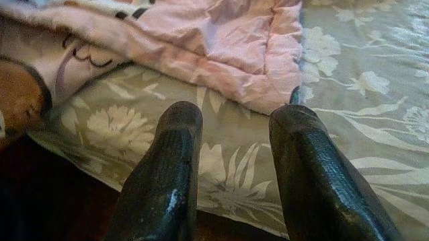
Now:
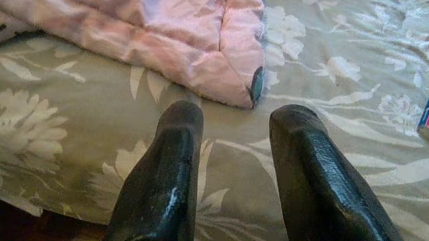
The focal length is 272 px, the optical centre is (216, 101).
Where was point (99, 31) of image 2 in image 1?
[174, 60]
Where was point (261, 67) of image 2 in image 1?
[297, 87]
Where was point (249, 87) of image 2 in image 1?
[287, 104]
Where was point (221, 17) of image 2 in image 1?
[266, 43]
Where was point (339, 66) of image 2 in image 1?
[369, 80]
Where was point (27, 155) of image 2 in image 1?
[127, 151]
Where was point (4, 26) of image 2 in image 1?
[111, 61]
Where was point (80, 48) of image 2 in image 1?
[160, 73]
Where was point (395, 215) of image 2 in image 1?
[410, 209]
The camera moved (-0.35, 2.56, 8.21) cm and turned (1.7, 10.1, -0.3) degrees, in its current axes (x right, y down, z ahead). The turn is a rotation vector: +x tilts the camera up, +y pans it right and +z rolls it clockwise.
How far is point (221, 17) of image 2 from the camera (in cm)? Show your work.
Match in image 1: (266, 43)
Lens distortion: small
Without the rotation = (266, 43) rotated by (-1.7, -10.1, 0.3) degrees = (218, 52)
Shift in y = 52 - 17 = 35 px
Pixels from centre = 52 - 101 = -49 px
Depth = (focal length * move down - pixels from centre * move ahead) / shift = (272 * 2.56 - (-49) * 8.21) / 35 = (696.32 - (-402.29)) / 35 = 1098.61 / 35 = 31.4 cm
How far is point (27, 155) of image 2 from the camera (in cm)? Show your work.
Match in image 1: (127, 151)
Lens distortion: small
Without the rotation = (127, 151) rotated by (-1.7, -10.1, 0.3) degrees = (69, 163)
Shift in x = 69 - 27 = 42 px
Pixels from centre = 69 - 216 = -147 px
Depth = (focal length * move right - pixels from centre * move ahead) / shift = (272 * (-0.35) - (-147) * 8.21) / 42 = (-95.2 - (-1206.87)) / 42 = 1111.67 / 42 = 26.5 cm
